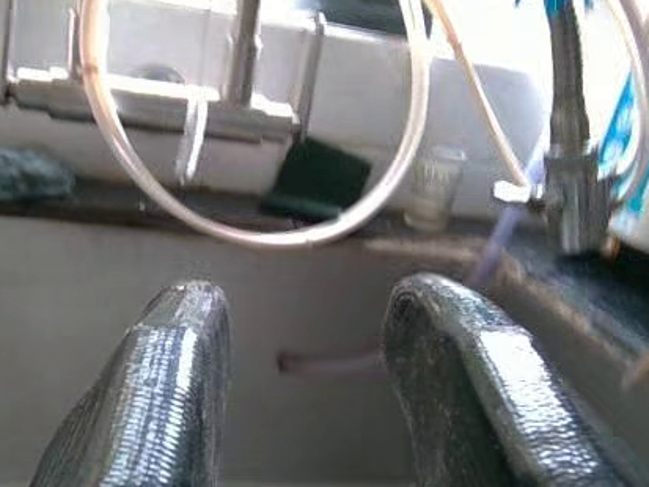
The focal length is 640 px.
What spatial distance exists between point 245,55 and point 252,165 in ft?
0.291

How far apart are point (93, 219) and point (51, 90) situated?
82 millimetres

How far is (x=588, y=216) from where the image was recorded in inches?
12.81

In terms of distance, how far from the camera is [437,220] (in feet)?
1.572

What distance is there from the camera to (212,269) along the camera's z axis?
0.423 metres

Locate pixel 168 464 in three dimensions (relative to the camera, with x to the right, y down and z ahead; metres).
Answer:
(-0.014, 0.021, 0.056)

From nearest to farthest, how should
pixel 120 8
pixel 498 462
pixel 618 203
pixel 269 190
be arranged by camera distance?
pixel 498 462, pixel 618 203, pixel 120 8, pixel 269 190

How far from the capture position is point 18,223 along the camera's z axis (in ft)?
1.231

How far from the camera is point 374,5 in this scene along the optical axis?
47.9 centimetres

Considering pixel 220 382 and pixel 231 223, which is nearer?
pixel 220 382

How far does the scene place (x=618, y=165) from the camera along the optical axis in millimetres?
367

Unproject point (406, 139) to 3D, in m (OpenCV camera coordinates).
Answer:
(0.058, -0.075, 0.462)

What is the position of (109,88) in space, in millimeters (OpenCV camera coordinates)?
(-127, -91, 362)

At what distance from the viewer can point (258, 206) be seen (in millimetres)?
446

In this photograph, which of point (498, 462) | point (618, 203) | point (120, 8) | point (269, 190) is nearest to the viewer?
point (498, 462)

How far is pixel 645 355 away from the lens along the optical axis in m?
0.345

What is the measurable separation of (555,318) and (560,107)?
0.484ft

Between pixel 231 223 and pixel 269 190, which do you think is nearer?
pixel 231 223

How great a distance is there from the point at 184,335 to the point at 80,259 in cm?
35.3

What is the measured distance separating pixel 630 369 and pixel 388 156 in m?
0.219

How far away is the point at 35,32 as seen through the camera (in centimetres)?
38.0

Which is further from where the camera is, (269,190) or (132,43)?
(269,190)

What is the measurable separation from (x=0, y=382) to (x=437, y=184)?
34.2 centimetres
